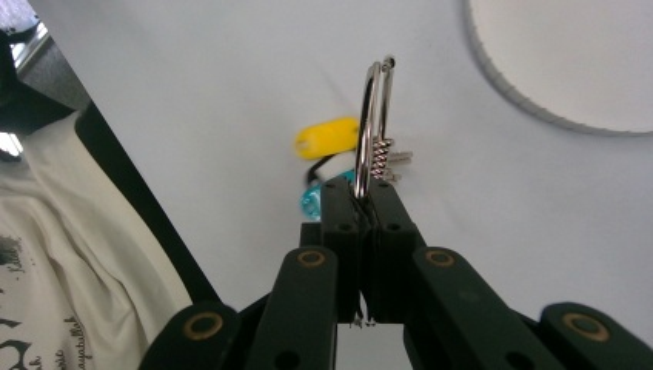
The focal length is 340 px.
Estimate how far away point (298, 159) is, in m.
0.23
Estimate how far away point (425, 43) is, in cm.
20.7
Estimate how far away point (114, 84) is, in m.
0.27
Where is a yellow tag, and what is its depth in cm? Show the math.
Location: (328, 137)
Endpoints: (323, 121), (330, 154)
Size in pixels = sqrt((330 - 323)^2 + (154 - 121)^2) = 34 px
True size ≈ 2.2 cm
Distance = focal length * true size / size in pixels = 340 * 2.2 / 34 = 22.0 cm
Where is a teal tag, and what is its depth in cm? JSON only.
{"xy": [311, 204], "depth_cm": 22.6}
